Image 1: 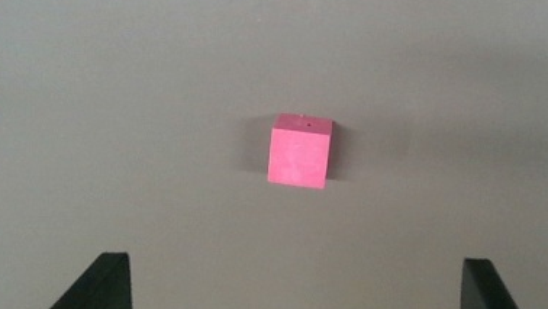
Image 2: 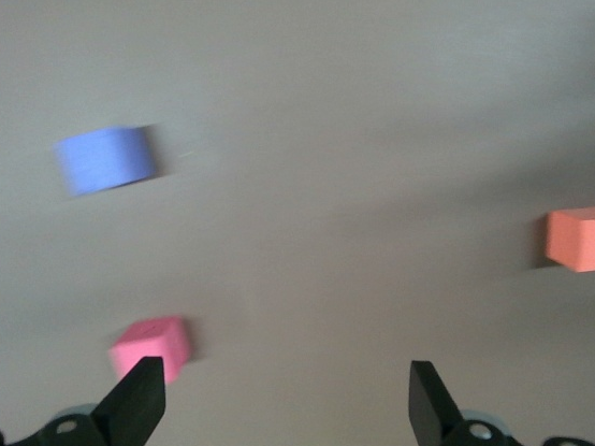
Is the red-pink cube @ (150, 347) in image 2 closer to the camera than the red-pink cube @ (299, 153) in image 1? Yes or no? yes
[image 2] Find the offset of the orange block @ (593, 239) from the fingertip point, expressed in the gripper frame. 31.8 cm to the right, 2.2 cm up and 29.4 cm forward
